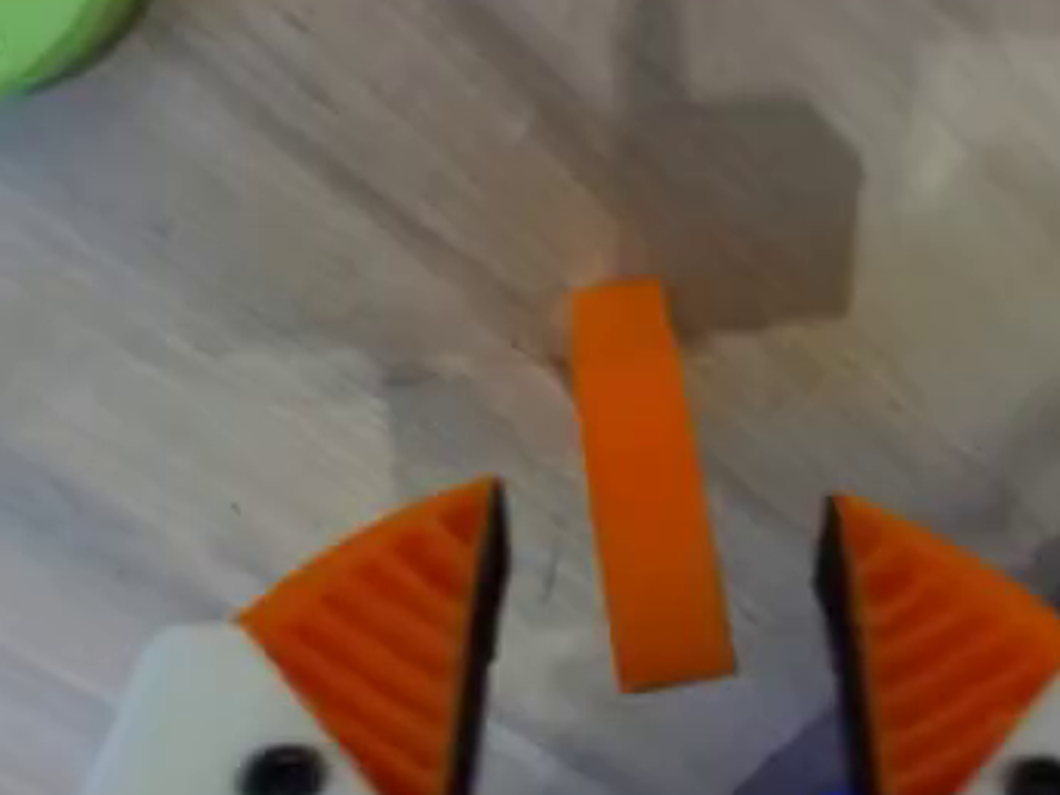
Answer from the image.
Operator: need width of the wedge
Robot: 19 millimetres
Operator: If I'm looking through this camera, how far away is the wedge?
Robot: 191 millimetres
